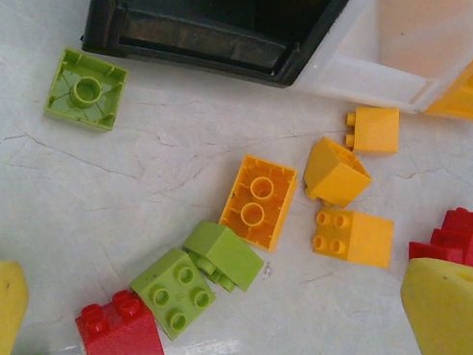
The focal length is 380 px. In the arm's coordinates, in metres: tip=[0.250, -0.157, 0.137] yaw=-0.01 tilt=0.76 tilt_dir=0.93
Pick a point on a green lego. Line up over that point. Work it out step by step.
Green lego: pixel (172, 287)
Going straight down, the gripper lands at: (101, 232)
Error right in the picture ~ 0.032 m
Error up in the picture ~ -0.028 m
Picture right, in the arm's axes = (cos(yaw), sin(yaw)) = (cos(-0.01), sin(-0.01)) = (1.000, -0.010)
Picture up, in the arm's axes = (-sin(yaw), cos(yaw)) = (0.010, 1.000)
Move = error right * picture right + error up * picture up = 0.032 * (1.000, -0.010) + (-0.028) * (0.010, 1.000) = (0.032, -0.028) m
Goal = tip + move = (0.250, -0.157) + (0.032, -0.028) = (0.282, -0.185) m
Distance to move = sqrt(0.032**2 + (-0.028)**2) = 0.043 m
Lined up already (within 0.02 m)? 0.043 >= 0.02, so no
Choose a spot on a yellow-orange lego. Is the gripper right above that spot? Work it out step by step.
Yellow-orange lego: pixel (259, 201)
Going straight down, the gripper lands at: (101, 232)
Error right in the picture ~ 0.083 m
Error up in the picture ~ 0.015 m
Picture right, in the arm's axes = (cos(yaw), sin(yaw)) = (cos(-0.01), sin(-0.01)) = (1.000, -0.010)
Picture up, in the arm's axes = (-sin(yaw), cos(yaw)) = (0.010, 1.000)
Move = error right * picture right + error up * picture up = 0.083 * (1.000, -0.010) + 0.015 * (0.010, 1.000) = (0.083, 0.014) m
Goal = tip + move = (0.250, -0.157) + (0.083, 0.014) = (0.333, -0.143) m
Distance to move = sqrt(0.083**2 + 0.014**2) = 0.084 m
Lined up (within 0.02 m)? 0.084 >= 0.02, so no
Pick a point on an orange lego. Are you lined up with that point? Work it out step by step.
Orange lego: pixel (357, 237)
Going straight down, the gripper lands at: (101, 232)
Error right in the picture ~ 0.151 m
Error up in the picture ~ -0.009 m
Picture right, in the arm's axes = (cos(yaw), sin(yaw)) = (cos(-0.01), sin(-0.01)) = (1.000, -0.010)
Picture up, in the arm's axes = (-sin(yaw), cos(yaw)) = (0.010, 1.000)
Move = error right * picture right + error up * picture up = 0.151 * (1.000, -0.010) + (-0.009) * (0.010, 1.000) = (0.151, -0.011) m
Goal = tip + move = (0.250, -0.157) + (0.151, -0.011) = (0.401, -0.168) m
Distance to move = sqrt(0.151**2 + (-0.011)**2) = 0.151 m
Lined up (within 0.02 m)? 0.151 >= 0.02, so no
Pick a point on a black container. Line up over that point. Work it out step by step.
Black container: pixel (154, 9)
Going straight down, the gripper lands at: (101, 232)
Error right in the picture ~ 0.011 m
Error up in the picture ~ 0.104 m
Picture right, in the arm's axes = (cos(yaw), sin(yaw)) = (cos(-0.01), sin(-0.01)) = (1.000, -0.010)
Picture up, in the arm's axes = (-sin(yaw), cos(yaw)) = (0.010, 1.000)
Move = error right * picture right + error up * picture up = 0.011 * (1.000, -0.010) + 0.104 * (0.010, 1.000) = (0.012, 0.104) m
Goal = tip + move = (0.250, -0.157) + (0.012, 0.104) = (0.262, -0.053) m
Distance to move = sqrt(0.012**2 + 0.104**2) = 0.105 m
Lined up already (within 0.02 m)? 0.105 >= 0.02, so no
